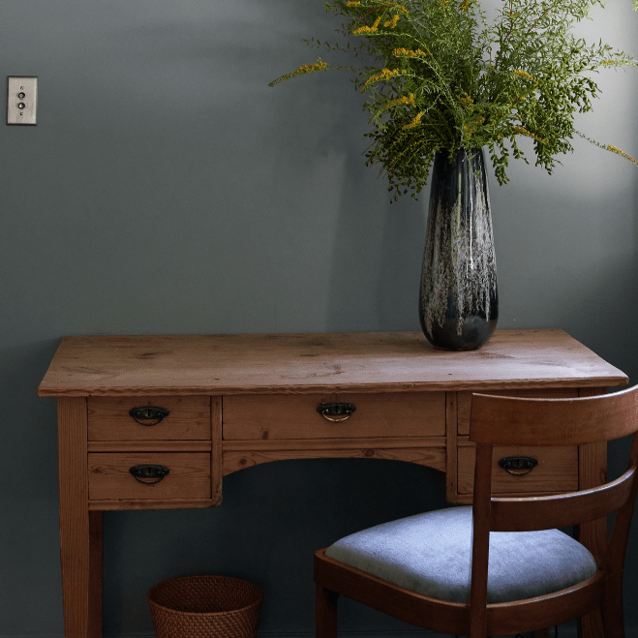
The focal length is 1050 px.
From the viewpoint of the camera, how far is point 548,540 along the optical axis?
202 cm

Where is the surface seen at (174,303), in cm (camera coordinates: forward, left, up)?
(260, 35, 4)

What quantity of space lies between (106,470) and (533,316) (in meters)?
1.13

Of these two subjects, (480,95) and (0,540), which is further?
(0,540)

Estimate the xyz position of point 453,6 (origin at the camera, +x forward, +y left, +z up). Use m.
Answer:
(2.23, -0.29, 0.66)

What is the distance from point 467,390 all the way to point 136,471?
684mm

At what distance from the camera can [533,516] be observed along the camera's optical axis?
1770mm

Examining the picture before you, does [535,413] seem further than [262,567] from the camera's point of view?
No

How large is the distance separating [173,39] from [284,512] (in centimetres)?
119

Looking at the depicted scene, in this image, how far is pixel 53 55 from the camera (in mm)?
2536

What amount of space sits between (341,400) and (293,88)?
0.84 meters

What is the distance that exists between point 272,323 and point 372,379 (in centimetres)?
57

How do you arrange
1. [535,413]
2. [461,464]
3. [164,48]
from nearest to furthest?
[535,413] < [461,464] < [164,48]

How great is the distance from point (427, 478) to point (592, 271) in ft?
2.18

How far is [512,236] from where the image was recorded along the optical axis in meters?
2.60

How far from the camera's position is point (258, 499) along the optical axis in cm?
263

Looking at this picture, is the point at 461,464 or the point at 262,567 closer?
the point at 461,464

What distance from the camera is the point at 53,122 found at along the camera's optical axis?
2.55 meters

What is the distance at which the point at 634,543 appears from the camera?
2631 millimetres

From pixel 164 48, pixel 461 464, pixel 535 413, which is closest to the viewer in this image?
pixel 535 413

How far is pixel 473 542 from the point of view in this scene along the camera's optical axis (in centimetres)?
178

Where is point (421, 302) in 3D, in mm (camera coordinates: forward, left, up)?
(2355, -231, 37)

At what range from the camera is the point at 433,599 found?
1858 millimetres
